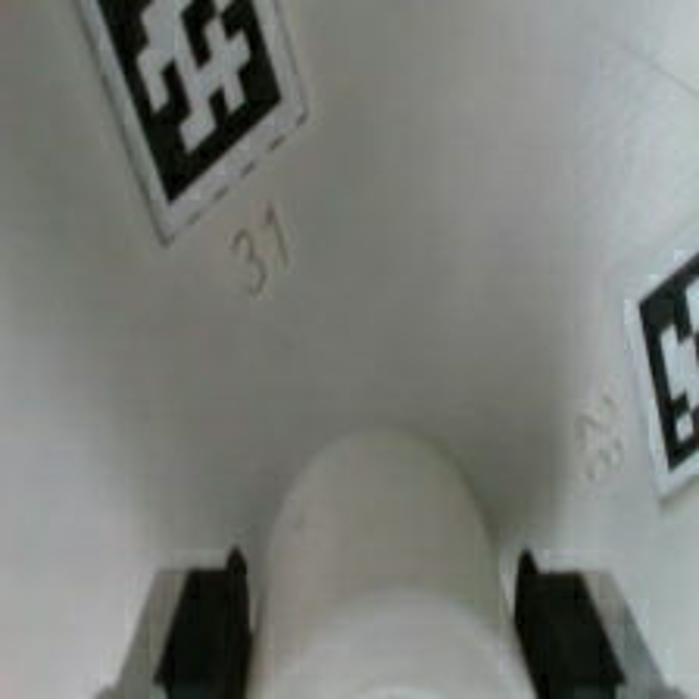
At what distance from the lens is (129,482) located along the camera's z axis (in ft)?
0.295

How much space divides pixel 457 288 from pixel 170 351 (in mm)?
50

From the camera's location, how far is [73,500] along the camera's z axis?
0.090 m

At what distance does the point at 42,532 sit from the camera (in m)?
0.090

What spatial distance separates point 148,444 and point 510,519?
0.223 ft

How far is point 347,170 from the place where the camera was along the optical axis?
0.082 meters

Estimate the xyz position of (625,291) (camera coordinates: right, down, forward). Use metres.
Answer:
(0.048, -0.005, 0.088)

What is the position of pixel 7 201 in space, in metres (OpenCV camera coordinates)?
(-0.056, -0.013, 0.080)

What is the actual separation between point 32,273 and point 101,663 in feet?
0.144

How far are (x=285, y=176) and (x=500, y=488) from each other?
0.052 m

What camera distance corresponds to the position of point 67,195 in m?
0.080

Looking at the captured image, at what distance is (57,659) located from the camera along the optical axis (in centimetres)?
9.5

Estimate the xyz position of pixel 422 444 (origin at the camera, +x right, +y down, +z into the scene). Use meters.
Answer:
(0.013, 0.010, 0.090)

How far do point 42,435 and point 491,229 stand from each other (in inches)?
3.20

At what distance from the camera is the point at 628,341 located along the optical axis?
9.0cm

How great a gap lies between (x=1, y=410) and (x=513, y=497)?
93 mm

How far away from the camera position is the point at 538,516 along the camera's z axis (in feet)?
0.312

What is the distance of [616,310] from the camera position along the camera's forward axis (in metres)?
0.088
